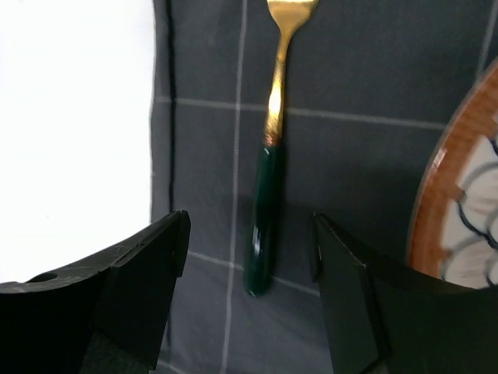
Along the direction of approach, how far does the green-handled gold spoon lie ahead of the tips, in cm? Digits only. 6.5
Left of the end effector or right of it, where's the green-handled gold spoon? right
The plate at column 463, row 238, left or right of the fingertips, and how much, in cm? right 7.4
